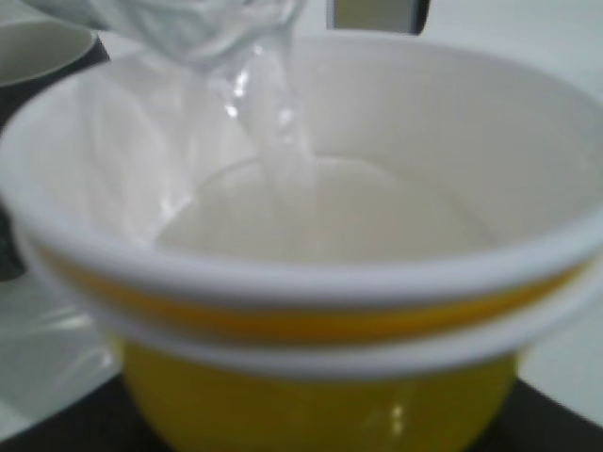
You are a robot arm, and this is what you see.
Measure the straight-line distance from the point at (561, 57) to the point at (439, 24). Report lengths in metres.
0.108 m.
The point at (561, 57) or the point at (439, 24), farther from camera?
The point at (439, 24).
What's the straight distance from the point at (480, 24) over to the point at (547, 364)? Report lengths in metres.
0.334 m.
What's the range from the camera to the point at (547, 364)? Report lengths in metres.
0.168 m.
i need the depth for the point at (565, 57)
Report lengths in metres.
0.353 m.
